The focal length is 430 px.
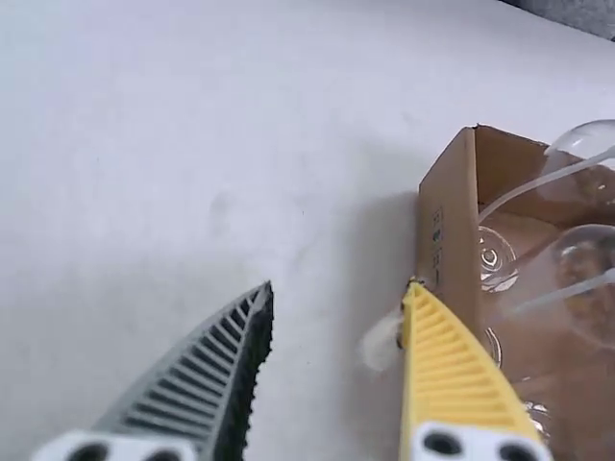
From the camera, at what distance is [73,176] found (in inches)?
8.54

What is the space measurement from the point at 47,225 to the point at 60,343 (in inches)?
2.27

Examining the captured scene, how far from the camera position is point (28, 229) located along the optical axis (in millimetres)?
199

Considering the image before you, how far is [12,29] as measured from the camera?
0.849 ft

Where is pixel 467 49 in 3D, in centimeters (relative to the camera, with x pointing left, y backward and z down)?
(-11.6, -31.8, -13.4)

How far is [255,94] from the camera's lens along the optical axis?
26.5cm

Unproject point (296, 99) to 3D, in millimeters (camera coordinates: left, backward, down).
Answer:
(8, -269, -82)

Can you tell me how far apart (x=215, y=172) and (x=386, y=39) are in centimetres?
17.1

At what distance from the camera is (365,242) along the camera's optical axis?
22.5 cm

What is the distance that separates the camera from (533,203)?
0.267 meters

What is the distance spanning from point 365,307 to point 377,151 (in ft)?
0.327

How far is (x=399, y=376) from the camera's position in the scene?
0.197m

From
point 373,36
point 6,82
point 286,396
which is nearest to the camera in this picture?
point 286,396

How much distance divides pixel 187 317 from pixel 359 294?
0.081 metres

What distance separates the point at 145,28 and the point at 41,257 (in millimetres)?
165

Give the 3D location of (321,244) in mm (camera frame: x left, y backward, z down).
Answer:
(-6, -220, 6)

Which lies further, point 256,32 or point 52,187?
point 256,32

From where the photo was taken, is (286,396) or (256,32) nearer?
(286,396)

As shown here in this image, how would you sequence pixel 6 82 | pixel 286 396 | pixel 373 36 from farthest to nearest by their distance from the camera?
1. pixel 373 36
2. pixel 6 82
3. pixel 286 396

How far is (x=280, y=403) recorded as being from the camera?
18.0cm

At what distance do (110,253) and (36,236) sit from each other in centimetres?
3.4

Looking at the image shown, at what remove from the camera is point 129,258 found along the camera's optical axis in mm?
200

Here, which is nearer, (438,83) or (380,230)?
(380,230)
